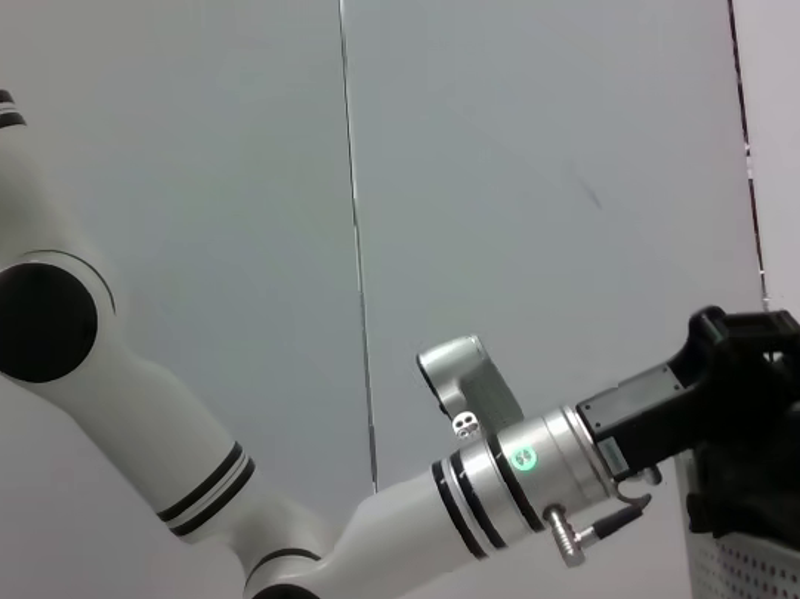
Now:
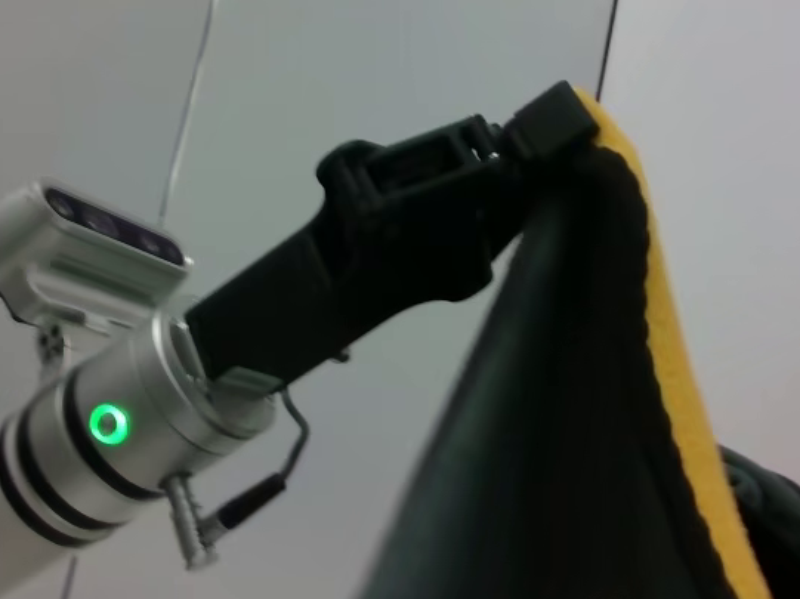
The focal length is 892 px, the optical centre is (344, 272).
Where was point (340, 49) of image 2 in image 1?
[476, 59]
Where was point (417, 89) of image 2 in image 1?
[558, 68]
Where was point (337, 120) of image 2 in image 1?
[492, 123]
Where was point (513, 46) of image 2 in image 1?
out of view
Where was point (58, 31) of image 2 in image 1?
[240, 133]
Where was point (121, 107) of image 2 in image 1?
[307, 176]
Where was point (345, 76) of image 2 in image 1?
[487, 81]
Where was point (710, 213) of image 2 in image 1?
out of view
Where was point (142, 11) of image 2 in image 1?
[300, 90]
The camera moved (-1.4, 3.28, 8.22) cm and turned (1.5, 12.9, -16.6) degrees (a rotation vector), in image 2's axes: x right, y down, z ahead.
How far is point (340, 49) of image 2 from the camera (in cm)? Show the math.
Match in image 1: (476, 59)
Lens distortion: small
Without the rotation = (476, 59) rotated by (-1.5, -12.9, 16.6) degrees = (328, 103)
Parallax in y = 103 - 49 = 54 px
Pixels from centre = 103 - 272 = -169 px
Depth = (focal length * move down - pixels from centre * move ahead) / parallax = (892 * 3.28 - (-169) * 8.22) / 54 = (2925.76 - (-1389.18)) / 54 = 4314.94 / 54 = 79.9 cm
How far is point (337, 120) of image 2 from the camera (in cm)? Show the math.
Match in image 1: (492, 123)
Lens distortion: small
Without the rotation = (492, 123) rotated by (-1.5, -12.9, 16.6) degrees = (325, 168)
Parallax in y = 168 - 120 = 48 px
Pixels from centre = 168 - 272 = -104 px
Depth = (focal length * move down - pixels from centre * move ahead) / parallax = (892 * 3.28 - (-104) * 8.22) / 48 = (2925.76 - (-854.88)) / 48 = 3780.64 / 48 = 78.8 cm
